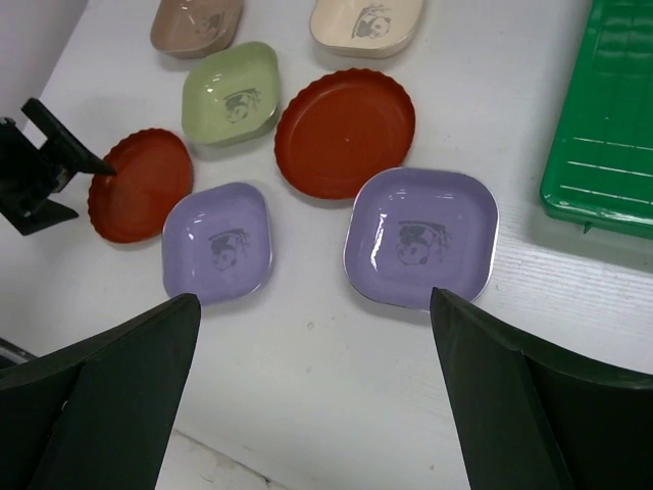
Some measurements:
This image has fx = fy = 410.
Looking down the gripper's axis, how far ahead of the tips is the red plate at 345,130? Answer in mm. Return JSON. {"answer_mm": 345}
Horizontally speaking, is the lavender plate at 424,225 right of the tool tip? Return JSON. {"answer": true}
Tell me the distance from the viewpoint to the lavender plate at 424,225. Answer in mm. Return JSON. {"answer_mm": 431}
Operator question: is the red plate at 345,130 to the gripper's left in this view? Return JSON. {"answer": false}
